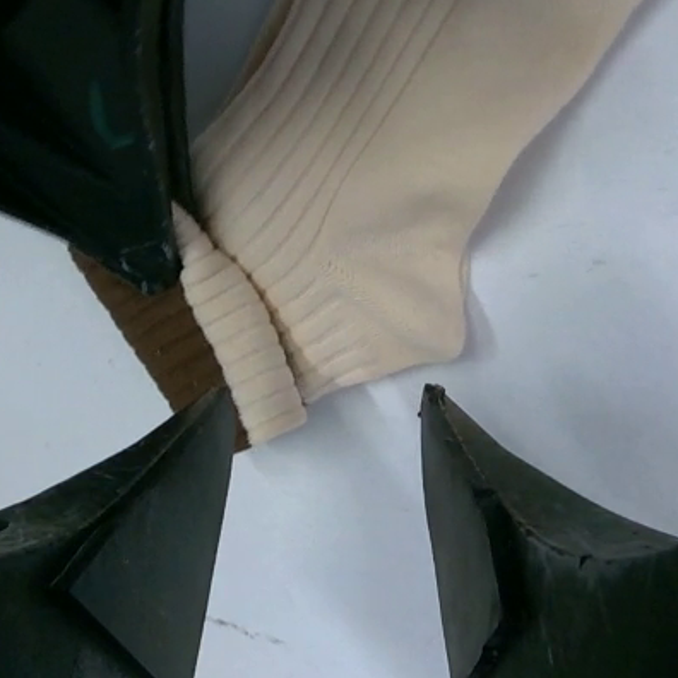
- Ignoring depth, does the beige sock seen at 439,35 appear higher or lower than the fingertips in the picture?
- In the picture, the beige sock seen at 439,35 appears higher than the fingertips.
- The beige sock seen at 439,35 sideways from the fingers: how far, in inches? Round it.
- It comes to 1 inch to the right.
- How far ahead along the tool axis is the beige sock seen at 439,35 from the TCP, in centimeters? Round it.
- Looks like 9 centimeters.
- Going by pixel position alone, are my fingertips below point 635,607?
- No.
